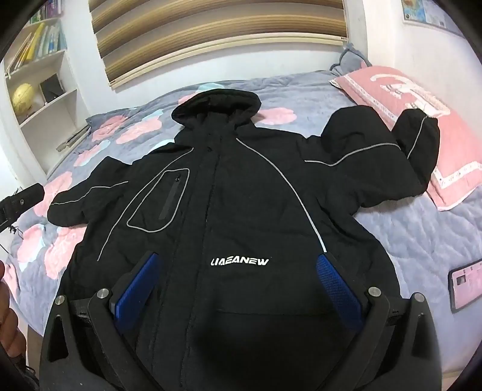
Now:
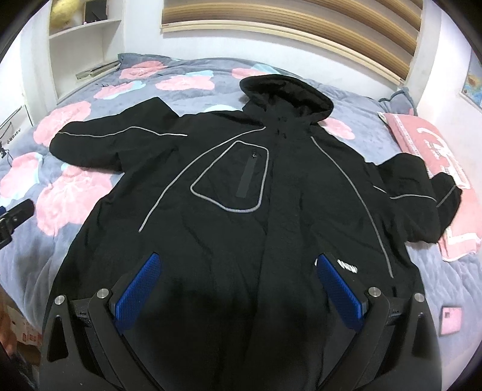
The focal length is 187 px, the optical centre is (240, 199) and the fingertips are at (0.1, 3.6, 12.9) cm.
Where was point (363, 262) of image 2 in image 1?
[282, 253]
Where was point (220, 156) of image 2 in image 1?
[151, 189]
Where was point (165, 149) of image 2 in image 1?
[113, 198]
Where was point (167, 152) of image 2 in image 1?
[114, 200]
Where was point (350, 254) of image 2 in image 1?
[264, 247]
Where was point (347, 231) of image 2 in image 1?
[264, 222]
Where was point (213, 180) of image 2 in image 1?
[144, 211]
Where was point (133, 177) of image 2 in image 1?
[93, 226]
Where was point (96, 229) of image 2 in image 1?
[75, 266]
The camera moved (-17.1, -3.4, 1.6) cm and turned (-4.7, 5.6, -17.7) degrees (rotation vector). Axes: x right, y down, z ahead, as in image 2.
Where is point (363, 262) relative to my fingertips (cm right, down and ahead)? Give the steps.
Same point in image 1: (282, 253)
Lens distortion: too large to triangulate
Estimated depth ≈ 21.9 cm
Right of the camera ≈ 18.0 cm
Down from the camera ≈ 9.3 cm
From the fingertips = (right, down, depth) - fingertips = (18.0, 9.3, 21.9) - (0.1, 3.6, 12.9) = (17.9, 5.7, 9.0) cm
Would closing now pinch that exact spot? no
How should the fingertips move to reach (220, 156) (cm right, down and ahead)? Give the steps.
Same point in image 1: (151, 189)
Lens distortion: too large to triangulate
Estimated depth ≈ 33.3 cm
Right of the camera ≈ -3.6 cm
Down from the camera ≈ -7.9 cm
From the fingertips = (right, down, depth) - fingertips = (-3.6, -7.9, 33.3) - (0.1, 3.6, 12.9) = (-3.7, -11.5, 20.4) cm
Would closing now pinch that exact spot? no
